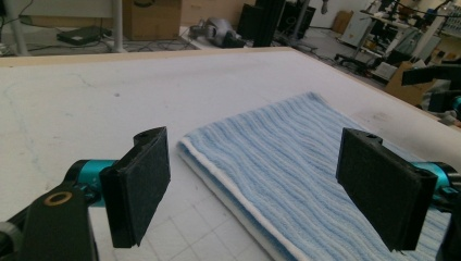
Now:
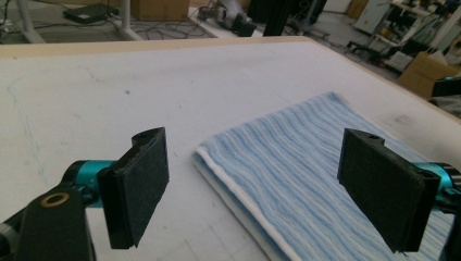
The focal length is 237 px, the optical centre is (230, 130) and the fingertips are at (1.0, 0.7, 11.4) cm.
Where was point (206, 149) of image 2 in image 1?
[189, 139]
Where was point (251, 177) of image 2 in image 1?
[231, 162]
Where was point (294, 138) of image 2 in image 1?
[273, 131]
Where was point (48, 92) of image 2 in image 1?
[42, 96]
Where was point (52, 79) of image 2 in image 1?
[46, 86]
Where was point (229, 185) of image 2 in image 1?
[210, 168]
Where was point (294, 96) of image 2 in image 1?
[274, 96]
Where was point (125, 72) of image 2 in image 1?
[115, 79]
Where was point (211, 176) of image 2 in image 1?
[193, 162]
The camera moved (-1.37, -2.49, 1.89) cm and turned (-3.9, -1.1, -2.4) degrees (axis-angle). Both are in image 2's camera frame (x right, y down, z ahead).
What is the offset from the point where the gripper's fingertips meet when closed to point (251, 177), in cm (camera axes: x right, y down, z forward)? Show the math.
In image 1: (231, 162)
Lens distortion: small
With the camera's turn undone = (231, 162) rotated by (3.9, 1.1, 2.4) degrees = (235, 146)
Shift in y = 146 - 177 = -31 px
Pixels from centre = 146 - 130 = 16 px
Depth = (focal length × move down - pixels from centre × move ahead) / shift = (237 × (-2.49) - 16 × 1.89) / (-31) = (-590.13 - 30.24) / (-31) = -620.37 / (-31) = 20.0 cm
Right of the camera = (x - centre x) × depth / focal length = (251 - 230) × 20.0 / 237 = 1.8 cm
Down from the camera = (y - centre y) × depth / focal length = (177 - 130) × 20.0 / 237 = 4.0 cm
From the fingertips = (right, down, depth) - fingertips = (1.8, 4.0, 20.0) - (1.0, 0.7, 11.4) = (0.8, 3.3, 8.6) cm
If I closed now, would that point be between the fingertips? no
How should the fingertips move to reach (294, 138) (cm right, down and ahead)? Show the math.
In image 1: (273, 131)
Lens distortion: small
With the camera's turn undone = (273, 131) rotated by (3.9, 1.1, 2.4) degrees = (278, 117)
Shift in y = 117 - 138 = -21 px
Pixels from centre = 117 - 130 = -13 px
Depth = (focal length × move down - pixels from centre × move ahead) / shift = (237 × (-2.49) - (-13) × 1.89) / (-21) = (-590.13 - (-24.57)) / (-21) = -565.56 / (-21) = 26.9 cm
Right of the camera = (x - centre x) × depth / focal length = (294 - 230) × 26.9 / 237 = 7.3 cm
Down from the camera = (y - centre y) × depth / focal length = (138 - 130) × 26.9 / 237 = 0.9 cm
From the fingertips = (right, down, depth) - fingertips = (7.3, 0.9, 26.9) - (1.0, 0.7, 11.4) = (6.3, 0.2, 15.5) cm
If I closed now, would that point be between the fingertips? no
